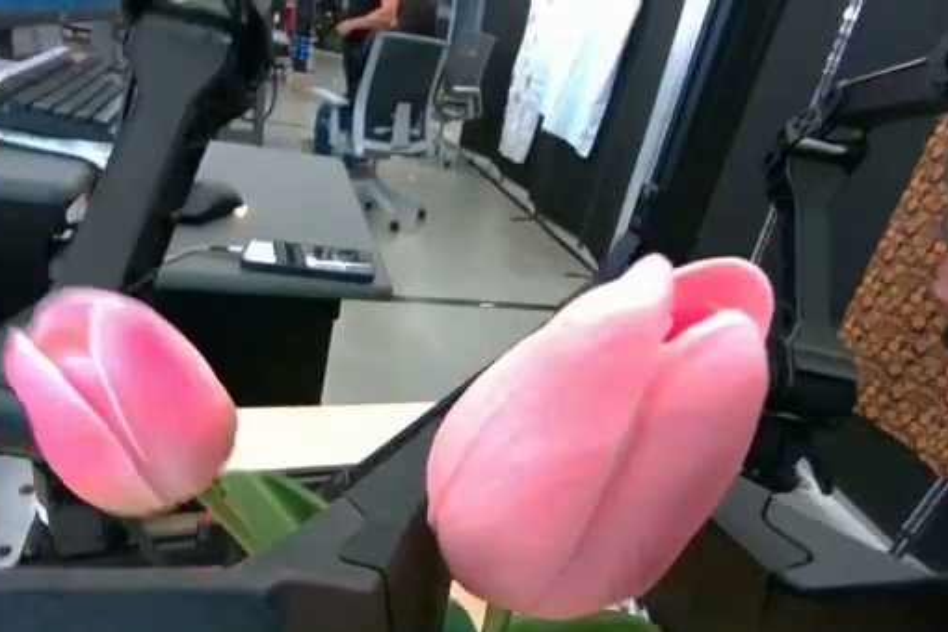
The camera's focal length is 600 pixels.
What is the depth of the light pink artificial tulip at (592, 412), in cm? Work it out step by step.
Physical span ~ 2.9 cm
Edges: (512, 349), (712, 508)
Apparent span = sqrt((712 - 512)**2 + (508 - 349)**2) = 256 px
Distance = focal length * physical span / apparent span = 600 * 2.9 / 256 = 6.8 cm
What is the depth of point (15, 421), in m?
0.31
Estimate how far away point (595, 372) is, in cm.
6.4
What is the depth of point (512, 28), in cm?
463.9
